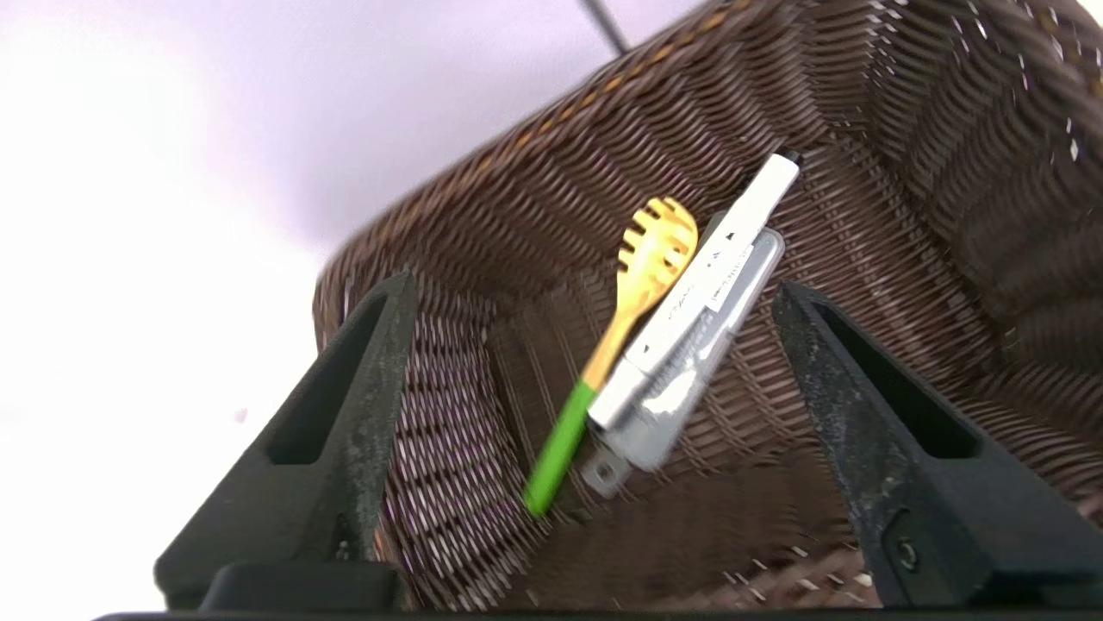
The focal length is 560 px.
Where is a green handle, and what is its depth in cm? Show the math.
Location: (561, 445)
Opposite edges: (531, 512), (588, 386)
Apparent size = √((588 − 531)² + (512 − 386)²) = 138 px
Actual size ≈ 7.4 cm
Distance from the camera = focal length × actual size ÷ apparent size = 560 × 7.4 ÷ 138 = 30.0 cm
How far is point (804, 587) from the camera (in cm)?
16.5
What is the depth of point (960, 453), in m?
0.084
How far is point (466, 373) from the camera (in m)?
0.317
